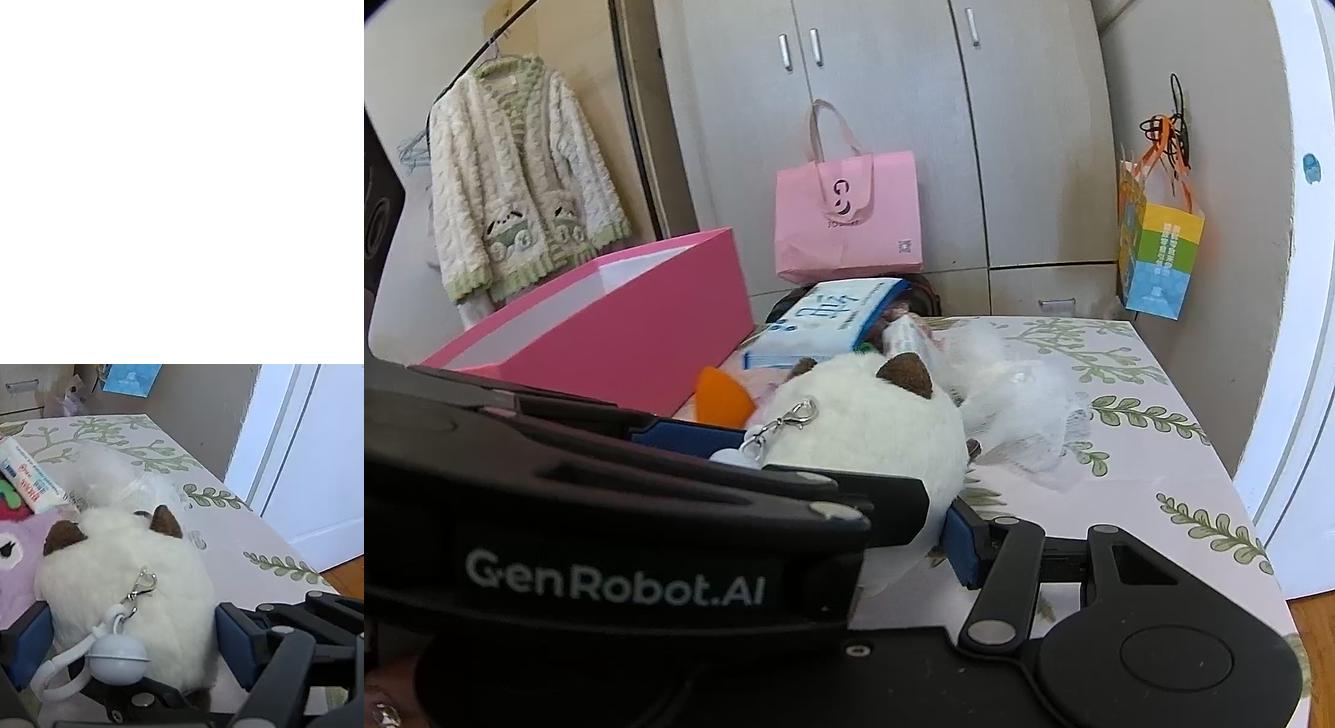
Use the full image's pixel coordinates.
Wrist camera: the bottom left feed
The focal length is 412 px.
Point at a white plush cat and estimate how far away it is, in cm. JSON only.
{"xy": [126, 572], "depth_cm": 14.1}
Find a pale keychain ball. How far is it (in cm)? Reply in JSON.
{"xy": [117, 660], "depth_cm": 12.4}
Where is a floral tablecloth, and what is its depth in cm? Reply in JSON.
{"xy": [236, 527], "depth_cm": 33.2}
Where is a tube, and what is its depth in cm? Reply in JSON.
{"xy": [29, 478], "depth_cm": 26.2}
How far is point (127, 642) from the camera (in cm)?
12.6
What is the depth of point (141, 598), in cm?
13.7
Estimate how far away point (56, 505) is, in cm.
25.1
